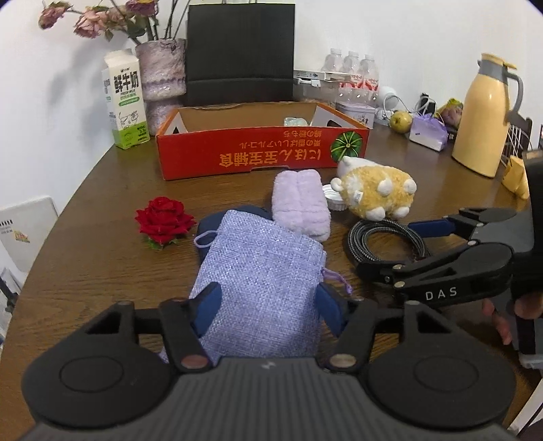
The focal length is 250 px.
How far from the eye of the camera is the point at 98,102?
1.750 ft

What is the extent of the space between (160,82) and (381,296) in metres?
0.576

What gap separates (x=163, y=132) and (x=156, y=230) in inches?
7.55

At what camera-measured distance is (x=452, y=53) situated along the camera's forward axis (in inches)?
25.25

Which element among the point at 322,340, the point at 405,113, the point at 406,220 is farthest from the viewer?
the point at 405,113

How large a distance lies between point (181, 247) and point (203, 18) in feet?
1.718

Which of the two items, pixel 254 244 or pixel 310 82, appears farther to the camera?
pixel 310 82

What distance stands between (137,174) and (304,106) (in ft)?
1.282

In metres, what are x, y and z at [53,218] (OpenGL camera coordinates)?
(-0.785, 0.025, -0.671)

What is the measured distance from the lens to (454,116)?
2.372ft

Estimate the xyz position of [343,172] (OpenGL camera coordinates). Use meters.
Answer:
(0.095, 0.067, -0.308)

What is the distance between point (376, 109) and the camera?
28.54 inches

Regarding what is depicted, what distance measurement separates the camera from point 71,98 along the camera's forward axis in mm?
492

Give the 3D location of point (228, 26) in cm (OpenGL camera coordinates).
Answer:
(-9.4, 45.3, -44.1)

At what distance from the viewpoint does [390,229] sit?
260 mm

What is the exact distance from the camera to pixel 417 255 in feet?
0.742

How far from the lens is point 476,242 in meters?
0.141

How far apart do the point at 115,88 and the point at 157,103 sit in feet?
0.384

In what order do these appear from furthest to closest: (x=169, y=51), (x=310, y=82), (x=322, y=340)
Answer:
(x=310, y=82) → (x=169, y=51) → (x=322, y=340)

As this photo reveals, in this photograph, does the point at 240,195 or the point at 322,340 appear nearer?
the point at 322,340

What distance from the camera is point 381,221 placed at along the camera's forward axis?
258 millimetres

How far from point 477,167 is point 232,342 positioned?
2.136 feet

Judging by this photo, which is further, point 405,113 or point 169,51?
point 405,113
